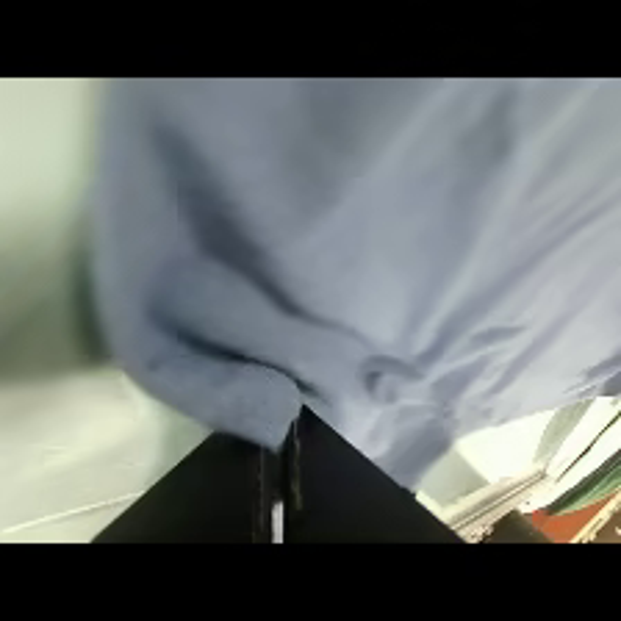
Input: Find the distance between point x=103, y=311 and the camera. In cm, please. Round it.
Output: 14
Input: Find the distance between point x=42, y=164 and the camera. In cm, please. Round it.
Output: 11
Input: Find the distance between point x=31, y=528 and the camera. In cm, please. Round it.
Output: 17
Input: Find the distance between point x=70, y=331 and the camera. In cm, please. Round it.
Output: 14
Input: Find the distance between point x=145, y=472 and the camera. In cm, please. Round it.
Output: 19
